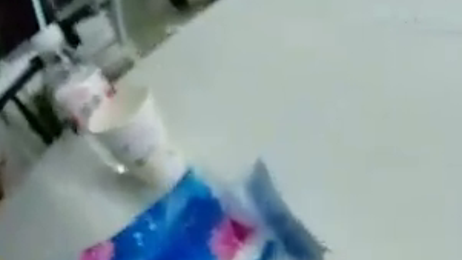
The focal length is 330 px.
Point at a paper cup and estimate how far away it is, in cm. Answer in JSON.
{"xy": [126, 125], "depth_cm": 25.9}
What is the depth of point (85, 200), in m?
0.34
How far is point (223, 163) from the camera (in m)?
0.30
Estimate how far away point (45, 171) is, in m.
0.45
